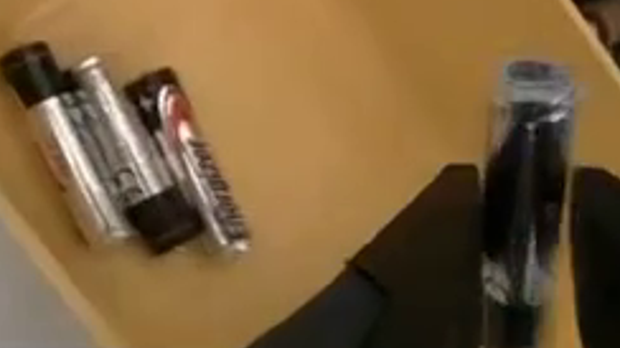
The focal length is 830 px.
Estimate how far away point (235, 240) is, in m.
0.175
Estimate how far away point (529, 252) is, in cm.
10.3
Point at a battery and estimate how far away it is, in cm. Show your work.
Location: (158, 97)
Opposite edges: (145, 74), (247, 250)
Apparent size = √((247 - 145)² + (250 - 74)²) = 203 px
True size ≈ 4.3 cm
Distance = focal length · true size / apparent size = 830 · 4.3 / 203 = 17.6 cm
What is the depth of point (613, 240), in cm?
8.0
